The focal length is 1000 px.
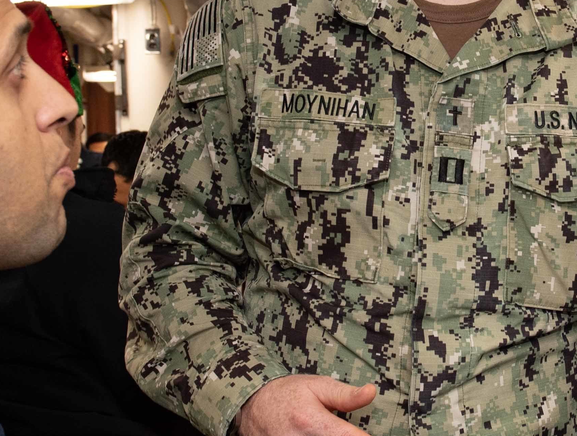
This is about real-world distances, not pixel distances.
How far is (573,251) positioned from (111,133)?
1664 centimetres

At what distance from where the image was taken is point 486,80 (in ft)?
5.48

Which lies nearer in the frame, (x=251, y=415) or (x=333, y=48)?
(x=251, y=415)

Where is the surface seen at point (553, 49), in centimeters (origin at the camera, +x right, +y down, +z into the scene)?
(43, -28, 169)

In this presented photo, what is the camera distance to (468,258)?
1621 mm

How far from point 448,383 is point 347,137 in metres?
0.41

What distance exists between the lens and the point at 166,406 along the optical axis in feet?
5.27

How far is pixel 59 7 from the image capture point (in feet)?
31.1

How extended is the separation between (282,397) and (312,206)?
0.38 metres

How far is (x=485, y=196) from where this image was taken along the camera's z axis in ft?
5.40

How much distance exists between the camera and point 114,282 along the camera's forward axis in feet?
8.19

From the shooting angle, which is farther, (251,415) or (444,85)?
(444,85)

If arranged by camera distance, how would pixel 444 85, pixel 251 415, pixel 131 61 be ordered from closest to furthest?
1. pixel 251 415
2. pixel 444 85
3. pixel 131 61

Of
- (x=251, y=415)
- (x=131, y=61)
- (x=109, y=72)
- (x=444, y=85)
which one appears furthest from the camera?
(x=109, y=72)

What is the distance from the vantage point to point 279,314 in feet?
5.44

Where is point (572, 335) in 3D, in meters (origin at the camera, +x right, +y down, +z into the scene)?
(0.46, 0.19, 1.71)

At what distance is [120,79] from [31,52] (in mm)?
6999

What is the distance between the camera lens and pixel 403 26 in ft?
5.52

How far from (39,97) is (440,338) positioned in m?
0.72

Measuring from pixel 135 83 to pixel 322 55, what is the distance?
732 centimetres

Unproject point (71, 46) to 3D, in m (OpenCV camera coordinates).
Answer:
(-3.04, -2.40, 13.74)

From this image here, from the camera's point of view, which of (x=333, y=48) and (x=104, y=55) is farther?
(x=104, y=55)

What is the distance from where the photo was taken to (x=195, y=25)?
5.87 feet
